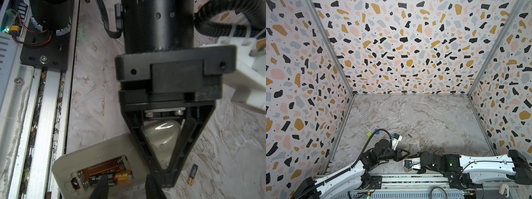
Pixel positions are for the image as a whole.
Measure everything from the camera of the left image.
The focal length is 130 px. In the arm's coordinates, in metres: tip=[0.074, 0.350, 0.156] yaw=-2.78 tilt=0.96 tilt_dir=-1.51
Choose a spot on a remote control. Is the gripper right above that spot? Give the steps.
Remote control: pixel (84, 152)
Where the gripper would land: (111, 178)
Offset right in the image ≈ -0.026 m
Offset up in the image ≈ 0.022 m
Image right, in the arm's axes = (cos(yaw), sin(yaw)) = (cos(-2.78), sin(-2.78)) = (-0.935, -0.354)
Image up, in the arm's axes = (-sin(yaw), cos(yaw)) = (0.354, -0.935)
Move = offset right × image right + offset up × image up = -0.026 × (-0.935, -0.354) + 0.022 × (0.354, -0.935) = (0.032, -0.011) m
Target = tip + move = (0.074, 0.350) + (0.032, -0.011) = (0.106, 0.339) m
Distance to move = √(0.032² + (-0.011)²) = 0.034 m
Lined up (within 0.02 m)? 0.034 ≥ 0.02, so no
